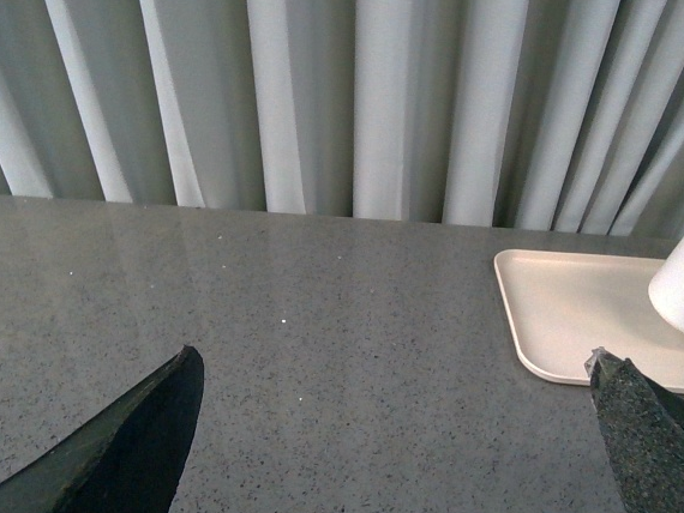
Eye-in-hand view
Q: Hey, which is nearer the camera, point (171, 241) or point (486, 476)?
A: point (486, 476)
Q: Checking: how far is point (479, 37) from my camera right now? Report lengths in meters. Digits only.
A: 0.566
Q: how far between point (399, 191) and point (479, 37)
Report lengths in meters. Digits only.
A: 0.222
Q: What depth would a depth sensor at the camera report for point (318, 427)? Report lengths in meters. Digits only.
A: 0.389
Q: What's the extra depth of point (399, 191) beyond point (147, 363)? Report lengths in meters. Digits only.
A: 0.238
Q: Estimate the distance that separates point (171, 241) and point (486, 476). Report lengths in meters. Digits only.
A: 0.495
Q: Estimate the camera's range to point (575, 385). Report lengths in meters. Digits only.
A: 0.430
